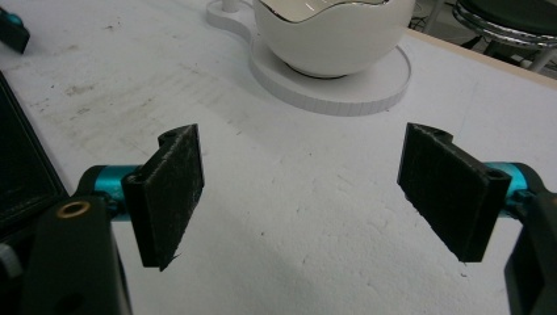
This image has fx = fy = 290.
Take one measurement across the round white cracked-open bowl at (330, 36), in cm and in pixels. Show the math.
True span ≈ 11.1 cm
Edges: (263, 38), (400, 38)
Span in pixels = 400 − 263 = 137 px
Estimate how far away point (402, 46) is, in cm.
34.8
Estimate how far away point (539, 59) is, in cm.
146.6
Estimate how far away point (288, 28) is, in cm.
21.0
